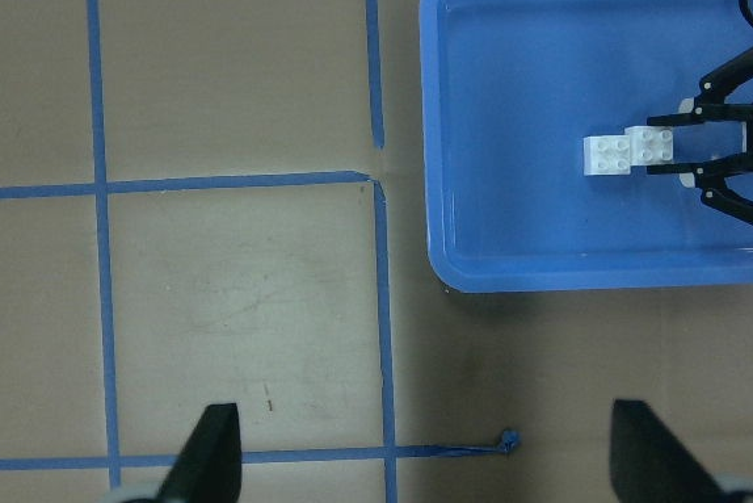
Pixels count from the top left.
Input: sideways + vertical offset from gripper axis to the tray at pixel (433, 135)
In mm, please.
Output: Move 29 mm to the right and 66 mm up.
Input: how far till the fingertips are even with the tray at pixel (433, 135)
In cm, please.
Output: About 33.7 cm, forward only.
